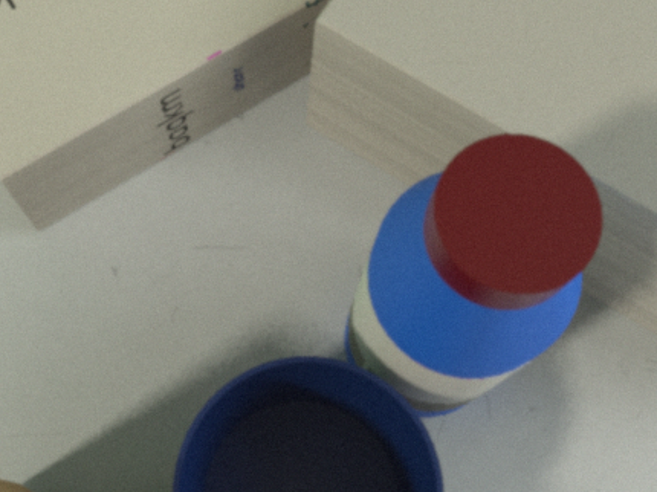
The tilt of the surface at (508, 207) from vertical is 90 deg.
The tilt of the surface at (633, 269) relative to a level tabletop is 90 deg.
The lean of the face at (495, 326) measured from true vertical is 21 deg.
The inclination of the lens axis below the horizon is 74 deg.
